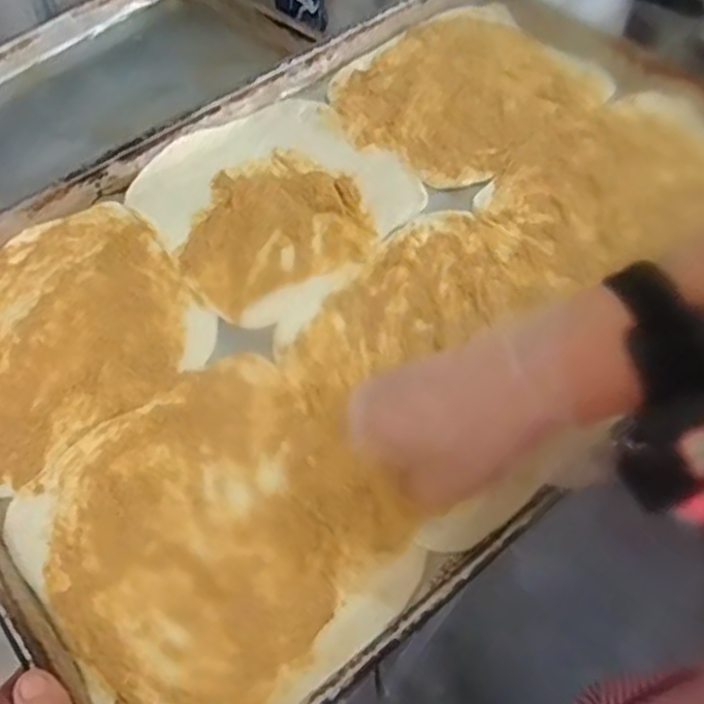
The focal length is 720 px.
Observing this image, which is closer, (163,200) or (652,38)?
(163,200)

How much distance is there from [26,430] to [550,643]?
1140 millimetres

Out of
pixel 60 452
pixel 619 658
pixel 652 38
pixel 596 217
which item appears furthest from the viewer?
pixel 652 38

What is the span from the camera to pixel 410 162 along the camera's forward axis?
0.559 m

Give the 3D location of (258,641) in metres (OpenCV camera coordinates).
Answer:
(-0.048, 0.147, 0.362)

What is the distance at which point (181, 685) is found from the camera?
1.155 ft

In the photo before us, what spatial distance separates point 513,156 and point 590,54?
17.2cm

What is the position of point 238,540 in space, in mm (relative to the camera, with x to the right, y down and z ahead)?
(-62, 103, 391)

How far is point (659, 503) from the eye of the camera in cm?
32.8

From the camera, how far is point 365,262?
0.490 metres

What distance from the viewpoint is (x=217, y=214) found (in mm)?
524

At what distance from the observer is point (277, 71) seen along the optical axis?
1.973ft

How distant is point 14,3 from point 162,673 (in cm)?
91.8

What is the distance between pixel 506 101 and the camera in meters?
0.598

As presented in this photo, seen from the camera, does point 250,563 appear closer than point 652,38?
Yes

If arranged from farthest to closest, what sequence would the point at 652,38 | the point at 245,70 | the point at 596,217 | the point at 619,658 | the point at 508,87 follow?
the point at 652,38, the point at 619,658, the point at 245,70, the point at 508,87, the point at 596,217

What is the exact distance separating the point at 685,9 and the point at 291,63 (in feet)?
5.433

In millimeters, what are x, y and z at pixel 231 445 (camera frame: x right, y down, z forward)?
(-72, 56, 426)

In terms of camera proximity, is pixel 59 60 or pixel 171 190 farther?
pixel 59 60

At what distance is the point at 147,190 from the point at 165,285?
91 millimetres

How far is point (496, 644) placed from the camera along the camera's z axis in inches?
51.40

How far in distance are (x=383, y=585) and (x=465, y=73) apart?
1.455ft

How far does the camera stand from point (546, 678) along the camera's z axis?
1285 mm
